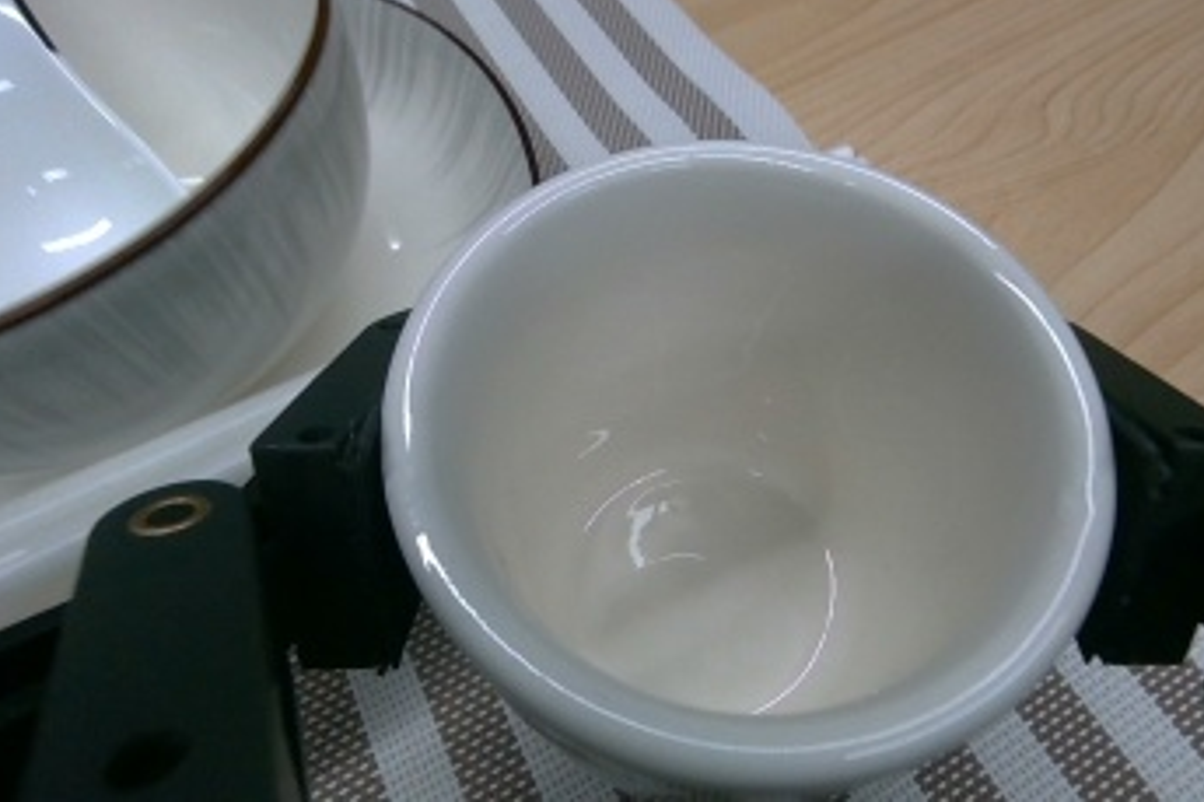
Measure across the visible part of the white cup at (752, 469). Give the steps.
Actual size ≈ 7.3 cm
Edges: (386, 469), (1114, 469)
Apparent size = 1114 − 386 = 728 px
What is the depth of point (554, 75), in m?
0.221
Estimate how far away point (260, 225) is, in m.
0.107
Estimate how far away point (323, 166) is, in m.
0.118
